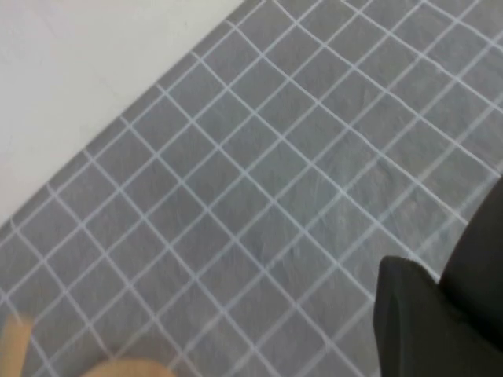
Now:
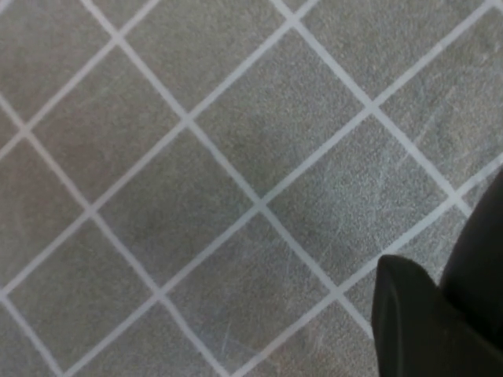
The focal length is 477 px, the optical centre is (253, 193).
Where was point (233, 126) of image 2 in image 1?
[278, 193]
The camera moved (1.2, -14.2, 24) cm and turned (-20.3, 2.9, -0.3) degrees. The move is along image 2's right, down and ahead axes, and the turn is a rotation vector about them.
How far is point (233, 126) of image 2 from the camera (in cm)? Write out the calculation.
Match in image 1: (278, 193)
Lens distortion: small
Without the rotation = (278, 193) rotated by (20.3, -2.9, 0.3) degrees = (255, 17)
Shift in y = 17 − 126 = -109 px
Pixels from centre = 17 − 193 = -176 px
Depth = (focal length × move down − pixels from centre × move ahead) / shift = (477 × (-14.2) − (-176) × 24) / (-109) = (-6773.4 − (-4224)) / (-109) = -2549.4 / (-109) = 23.4 cm
